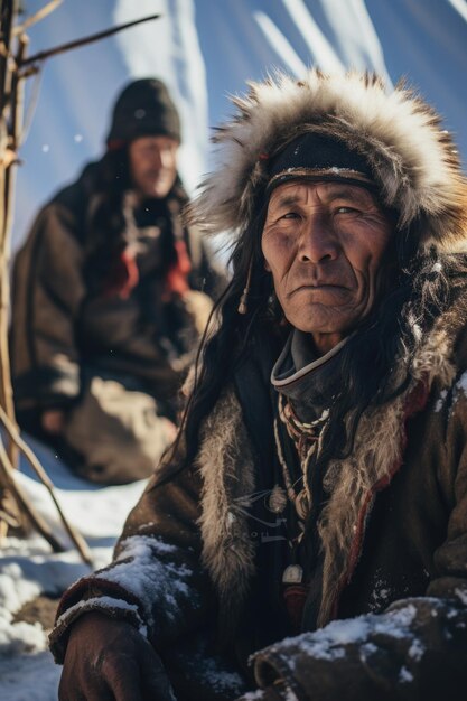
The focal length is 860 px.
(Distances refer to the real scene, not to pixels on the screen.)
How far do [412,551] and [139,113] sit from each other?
3.90 metres

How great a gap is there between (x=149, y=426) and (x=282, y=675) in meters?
3.22

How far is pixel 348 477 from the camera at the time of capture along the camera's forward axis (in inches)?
66.6

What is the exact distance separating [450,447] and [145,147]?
381 cm

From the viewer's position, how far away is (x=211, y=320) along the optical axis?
2.16 meters

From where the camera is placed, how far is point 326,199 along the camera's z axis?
1.90m

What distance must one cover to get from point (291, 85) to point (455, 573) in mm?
1183

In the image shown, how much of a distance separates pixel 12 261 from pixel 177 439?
3175 millimetres

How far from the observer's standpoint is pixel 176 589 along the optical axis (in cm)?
186

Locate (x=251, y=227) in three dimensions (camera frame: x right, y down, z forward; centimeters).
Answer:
(4, -30, 212)

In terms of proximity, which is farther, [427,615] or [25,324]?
[25,324]

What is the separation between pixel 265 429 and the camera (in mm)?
2004

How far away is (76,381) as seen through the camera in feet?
14.6

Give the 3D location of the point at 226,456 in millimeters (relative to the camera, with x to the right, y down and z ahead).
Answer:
(-15, 239, 1950)

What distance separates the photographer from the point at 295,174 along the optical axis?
1.93 metres

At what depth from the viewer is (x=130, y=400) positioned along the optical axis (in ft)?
14.9

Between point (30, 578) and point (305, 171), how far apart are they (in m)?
1.64

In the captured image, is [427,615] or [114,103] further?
[114,103]

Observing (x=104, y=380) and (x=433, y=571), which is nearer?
(x=433, y=571)

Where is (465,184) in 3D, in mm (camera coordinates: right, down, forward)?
(508, -365, 1895)

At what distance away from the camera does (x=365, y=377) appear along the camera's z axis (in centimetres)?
173

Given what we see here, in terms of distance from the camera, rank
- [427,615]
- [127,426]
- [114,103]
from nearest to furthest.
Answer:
[427,615] → [127,426] → [114,103]

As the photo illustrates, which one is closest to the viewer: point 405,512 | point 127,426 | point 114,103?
point 405,512
